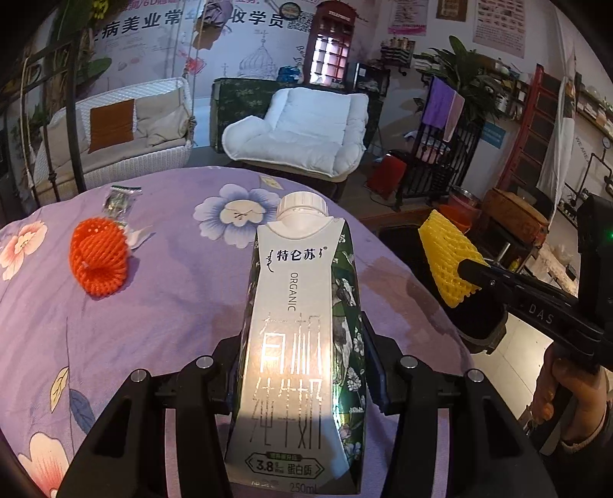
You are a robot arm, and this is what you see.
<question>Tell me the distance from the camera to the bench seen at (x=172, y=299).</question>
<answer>21.1 centimetres</answer>
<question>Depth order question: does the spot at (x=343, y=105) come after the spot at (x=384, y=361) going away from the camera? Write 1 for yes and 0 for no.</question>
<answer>1</answer>
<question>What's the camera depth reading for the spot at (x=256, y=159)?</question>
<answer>115.3 centimetres</answer>
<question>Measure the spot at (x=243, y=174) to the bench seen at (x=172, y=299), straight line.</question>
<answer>27.1 centimetres</answer>
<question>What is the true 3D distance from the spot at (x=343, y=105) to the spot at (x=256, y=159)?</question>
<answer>97.7 centimetres</answer>
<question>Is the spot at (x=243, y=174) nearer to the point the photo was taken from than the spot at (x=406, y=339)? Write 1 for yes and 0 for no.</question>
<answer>0</answer>
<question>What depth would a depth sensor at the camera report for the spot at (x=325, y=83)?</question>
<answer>222.6 centimetres</answer>
